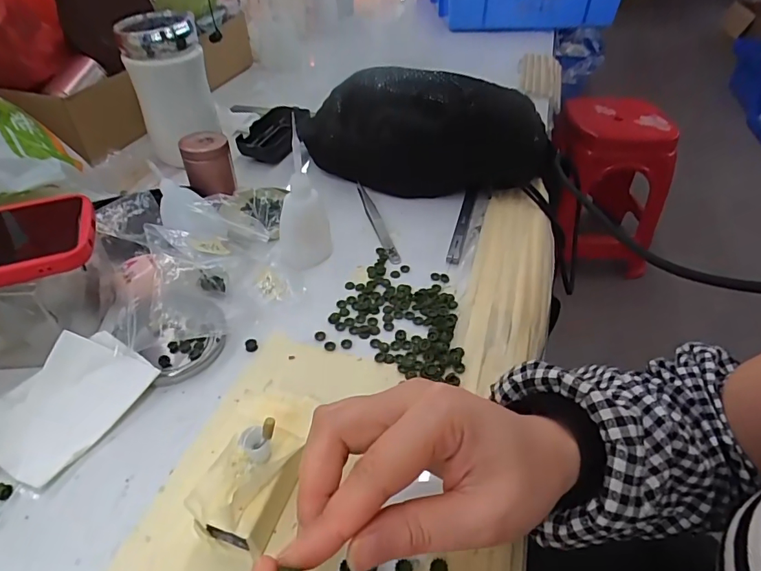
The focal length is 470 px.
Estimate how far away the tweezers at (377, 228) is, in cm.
46.1
